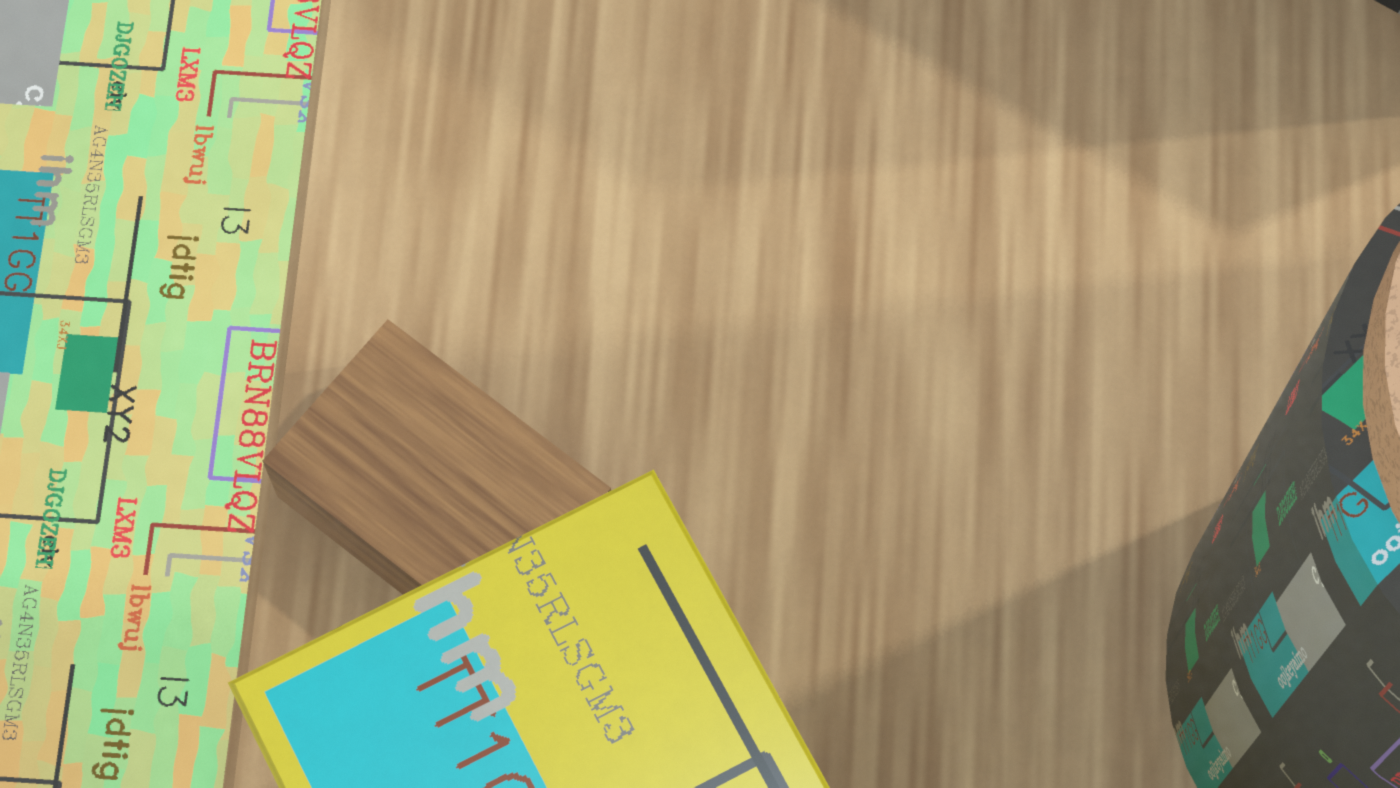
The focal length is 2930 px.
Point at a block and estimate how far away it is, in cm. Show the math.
Location: (420, 465)
Endpoints: (365, 565), (495, 400)
Size in pixels = sqrt((495 - 365)^2 + (565 - 400)^2) = 210 px
Real size ≈ 3.2 cm
Depth = focal length * real size / size in pixels = 2930 * 3.2 / 210 = 44.6 cm
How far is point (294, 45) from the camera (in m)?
1.330
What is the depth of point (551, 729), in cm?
37.1
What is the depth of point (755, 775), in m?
0.369
